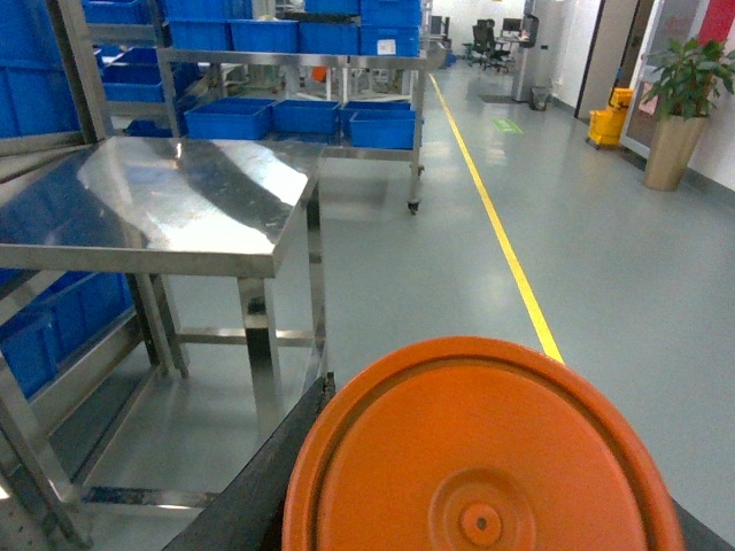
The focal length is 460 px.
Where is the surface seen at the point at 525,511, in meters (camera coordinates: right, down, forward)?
(0.020, 0.031, 0.063)

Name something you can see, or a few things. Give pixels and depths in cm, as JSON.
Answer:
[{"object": "orange cap", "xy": [481, 460], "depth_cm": 6.5}]

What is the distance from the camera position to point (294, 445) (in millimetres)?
71

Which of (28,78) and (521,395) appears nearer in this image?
(521,395)

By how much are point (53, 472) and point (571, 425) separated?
1150 millimetres

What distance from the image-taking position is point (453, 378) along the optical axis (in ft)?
0.224

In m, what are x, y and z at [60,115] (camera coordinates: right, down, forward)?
(-0.744, -0.404, 1.081)

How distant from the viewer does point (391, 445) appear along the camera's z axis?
67 millimetres

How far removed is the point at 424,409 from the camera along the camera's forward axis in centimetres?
6.8

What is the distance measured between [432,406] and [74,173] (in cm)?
106.1

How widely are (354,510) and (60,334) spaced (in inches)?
52.49

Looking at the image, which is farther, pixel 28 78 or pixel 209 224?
pixel 28 78

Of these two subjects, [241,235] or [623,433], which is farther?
[241,235]

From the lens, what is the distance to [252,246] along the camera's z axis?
2.143 ft

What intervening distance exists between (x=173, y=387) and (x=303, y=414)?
5.234 ft

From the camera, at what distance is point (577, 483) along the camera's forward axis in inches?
2.50

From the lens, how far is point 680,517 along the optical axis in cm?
6.4

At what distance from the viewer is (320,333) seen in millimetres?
1415
